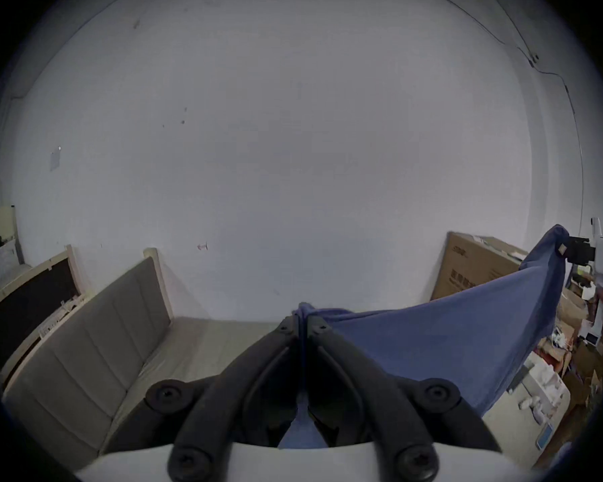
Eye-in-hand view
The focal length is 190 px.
**Question:** Estimate the camera's range to the spot at column 187, row 151. Give it in cm.
**Answer:** 64.4

**Question:** Estimate the camera's range to the spot at column 440, row 203. Give it in cm.
**Answer:** 81.1

**Question:** Estimate the camera's range to the spot at column 189, row 221. Give it in cm.
**Answer:** 73.2

